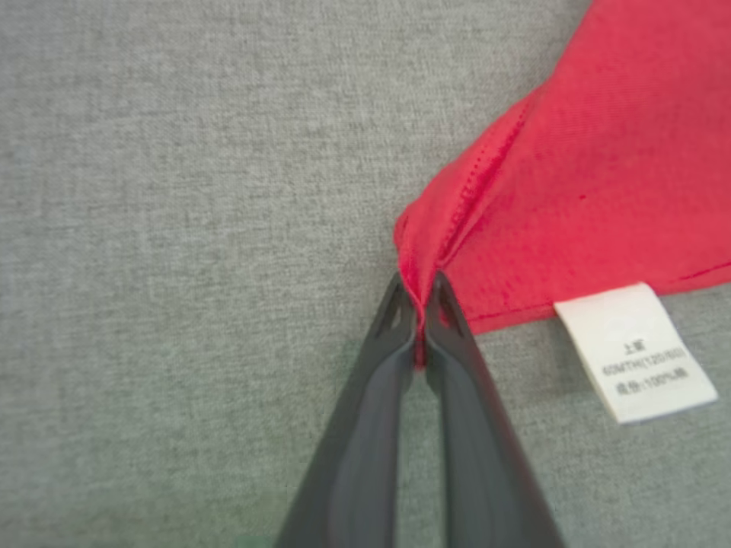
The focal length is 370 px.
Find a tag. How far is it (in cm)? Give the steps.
Location: (637, 353)
Edge pixels: (597, 294), (670, 413)
Size in pixels = √((670 − 597)² + (413 − 294)²) = 140 px
Actual size ≈ 3.5 cm
Distance from the camera = focal length × actual size / size in pixels = 370 × 3.5 / 140 = 9.2 cm
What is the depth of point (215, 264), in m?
0.09
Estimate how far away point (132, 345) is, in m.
0.09
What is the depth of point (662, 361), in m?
0.09
